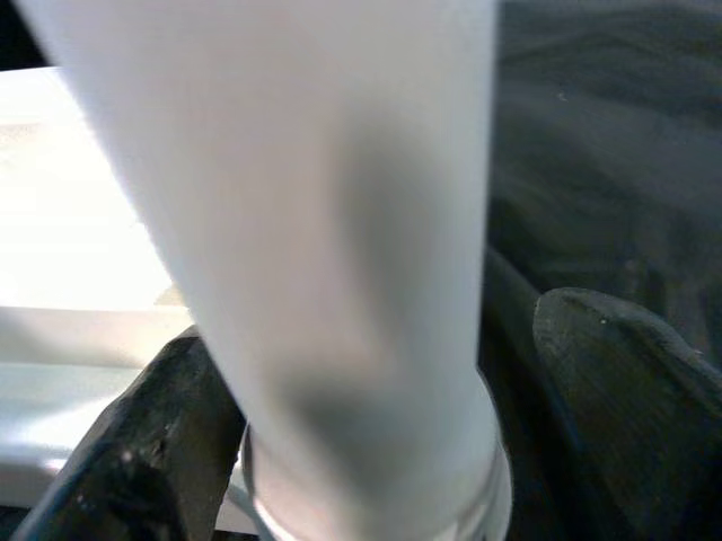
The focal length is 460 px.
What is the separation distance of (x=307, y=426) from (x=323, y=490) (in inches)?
0.41

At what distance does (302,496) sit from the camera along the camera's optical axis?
0.071 meters

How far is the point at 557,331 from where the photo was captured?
8.9 cm

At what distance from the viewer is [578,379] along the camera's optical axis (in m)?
0.080

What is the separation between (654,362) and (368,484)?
1.90 inches

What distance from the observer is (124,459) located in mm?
57

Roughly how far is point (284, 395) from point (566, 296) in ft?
0.198

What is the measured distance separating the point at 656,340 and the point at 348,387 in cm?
5.0

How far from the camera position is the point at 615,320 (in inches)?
3.10

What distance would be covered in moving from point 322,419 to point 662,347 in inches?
2.14

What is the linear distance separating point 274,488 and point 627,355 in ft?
0.198

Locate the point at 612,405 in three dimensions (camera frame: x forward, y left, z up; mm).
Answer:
(74, -41, -23)

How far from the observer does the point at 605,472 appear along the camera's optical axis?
0.071 metres

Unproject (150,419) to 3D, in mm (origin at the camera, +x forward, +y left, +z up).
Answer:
(60, 28, -21)

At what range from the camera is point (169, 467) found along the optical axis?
2.42 inches

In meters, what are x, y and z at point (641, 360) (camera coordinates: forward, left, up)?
(0.071, -0.044, -0.015)

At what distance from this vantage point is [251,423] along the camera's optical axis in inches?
2.84

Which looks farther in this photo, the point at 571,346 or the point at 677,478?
the point at 571,346

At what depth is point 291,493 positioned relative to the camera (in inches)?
2.79

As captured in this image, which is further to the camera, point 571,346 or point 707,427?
point 571,346
